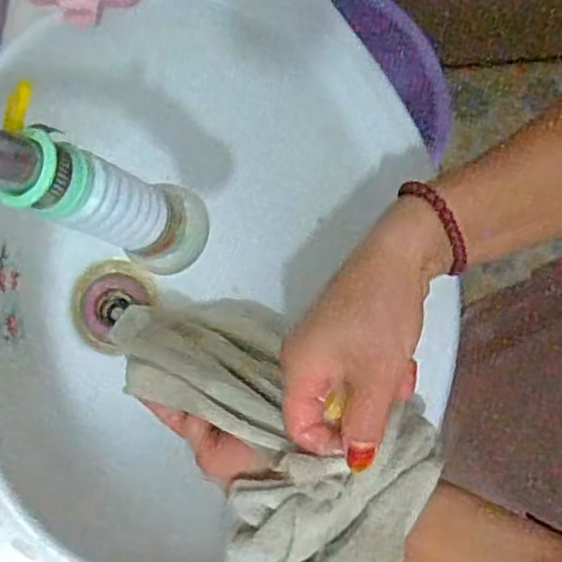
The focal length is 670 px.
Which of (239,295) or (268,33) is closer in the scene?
(268,33)

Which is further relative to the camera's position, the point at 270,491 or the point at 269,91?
the point at 269,91

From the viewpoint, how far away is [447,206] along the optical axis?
0.327 metres

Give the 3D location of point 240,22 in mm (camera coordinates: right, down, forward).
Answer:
(-30, -185, 479)

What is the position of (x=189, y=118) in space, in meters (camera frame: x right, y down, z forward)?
(-0.073, -0.128, 0.522)

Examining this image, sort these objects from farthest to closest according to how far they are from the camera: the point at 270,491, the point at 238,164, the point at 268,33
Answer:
the point at 238,164
the point at 268,33
the point at 270,491

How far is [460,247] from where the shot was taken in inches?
13.20

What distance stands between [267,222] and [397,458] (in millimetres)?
225

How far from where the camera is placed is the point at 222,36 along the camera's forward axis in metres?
0.486

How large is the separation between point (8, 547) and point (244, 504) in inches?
5.48

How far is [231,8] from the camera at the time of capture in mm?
476

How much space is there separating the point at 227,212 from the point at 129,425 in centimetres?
18.5

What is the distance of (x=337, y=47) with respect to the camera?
47.2 centimetres

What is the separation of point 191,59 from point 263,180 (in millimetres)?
106

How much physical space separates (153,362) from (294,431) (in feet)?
0.399

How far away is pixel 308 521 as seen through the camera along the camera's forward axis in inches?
13.86

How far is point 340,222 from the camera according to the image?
493 millimetres

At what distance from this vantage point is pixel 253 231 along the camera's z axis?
53.2 centimetres

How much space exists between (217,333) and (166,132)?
0.544 ft

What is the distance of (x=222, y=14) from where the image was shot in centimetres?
47.8

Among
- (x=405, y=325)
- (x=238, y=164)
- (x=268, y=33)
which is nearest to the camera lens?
(x=405, y=325)

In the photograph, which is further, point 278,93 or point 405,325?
point 278,93

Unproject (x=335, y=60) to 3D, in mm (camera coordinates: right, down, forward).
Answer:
(37, -154, 473)
